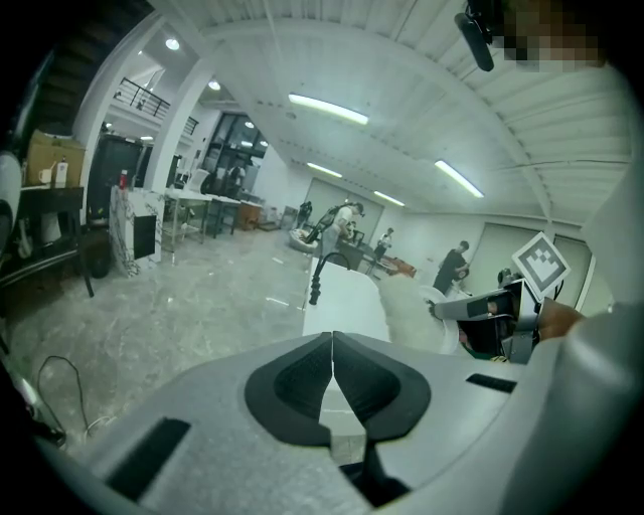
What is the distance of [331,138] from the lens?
9.887ft

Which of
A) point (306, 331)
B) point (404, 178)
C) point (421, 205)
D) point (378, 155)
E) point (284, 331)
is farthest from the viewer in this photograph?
point (421, 205)

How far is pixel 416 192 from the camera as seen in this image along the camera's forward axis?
400.6cm

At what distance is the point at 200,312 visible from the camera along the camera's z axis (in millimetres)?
1037

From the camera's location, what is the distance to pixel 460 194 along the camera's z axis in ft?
9.106

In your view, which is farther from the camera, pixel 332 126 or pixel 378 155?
pixel 378 155

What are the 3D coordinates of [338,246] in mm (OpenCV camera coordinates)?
(206, -206, 2752)

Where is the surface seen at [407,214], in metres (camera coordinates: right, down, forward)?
(3.094, -1.694, 5.412)

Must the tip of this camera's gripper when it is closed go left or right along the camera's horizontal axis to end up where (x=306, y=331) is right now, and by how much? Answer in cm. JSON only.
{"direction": "left", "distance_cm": 10.1}

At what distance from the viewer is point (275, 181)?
524.4cm

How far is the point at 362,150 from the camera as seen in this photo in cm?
308.5

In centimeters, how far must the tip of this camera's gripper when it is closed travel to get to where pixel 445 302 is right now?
18.6

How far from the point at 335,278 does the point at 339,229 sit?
131.6cm

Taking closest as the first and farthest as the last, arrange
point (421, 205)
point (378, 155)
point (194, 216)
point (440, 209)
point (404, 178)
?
1. point (194, 216)
2. point (378, 155)
3. point (404, 178)
4. point (440, 209)
5. point (421, 205)

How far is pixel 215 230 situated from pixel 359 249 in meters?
2.809

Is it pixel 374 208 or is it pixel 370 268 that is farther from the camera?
pixel 374 208

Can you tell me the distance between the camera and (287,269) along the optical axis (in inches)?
101.54

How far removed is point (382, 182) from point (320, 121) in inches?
109.83

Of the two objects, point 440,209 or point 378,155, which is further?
point 440,209

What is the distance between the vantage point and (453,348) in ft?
0.551

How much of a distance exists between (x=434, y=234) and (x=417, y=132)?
3467 millimetres

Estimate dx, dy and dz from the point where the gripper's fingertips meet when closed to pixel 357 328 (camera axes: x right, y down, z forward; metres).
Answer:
(0.159, 0.333, 0.675)

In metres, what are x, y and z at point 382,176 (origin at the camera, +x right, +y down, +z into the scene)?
(1.635, -2.413, 4.031)

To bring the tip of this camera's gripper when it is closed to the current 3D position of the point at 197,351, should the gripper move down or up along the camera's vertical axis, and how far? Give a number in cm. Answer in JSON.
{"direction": "down", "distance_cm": 57.0}

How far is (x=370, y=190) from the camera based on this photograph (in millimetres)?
5216

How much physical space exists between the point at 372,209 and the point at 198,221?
5.155 meters

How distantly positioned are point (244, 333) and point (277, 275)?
4.051 ft
